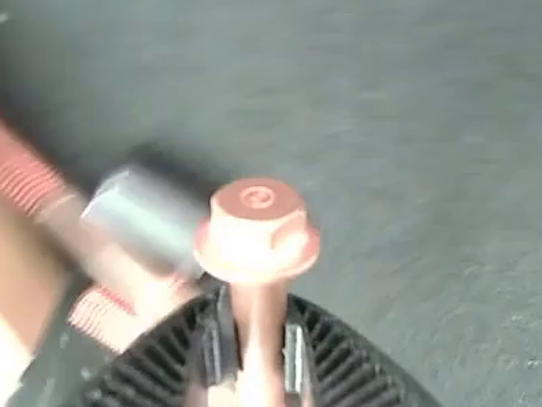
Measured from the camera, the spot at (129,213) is 6.4 in away.
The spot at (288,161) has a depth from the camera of 6.5 in.
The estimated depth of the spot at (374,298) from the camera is 7.3 in.
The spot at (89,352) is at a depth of 7.7 in.
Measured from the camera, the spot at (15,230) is 6.3 in away.
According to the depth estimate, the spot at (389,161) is 6.5 in from the camera.
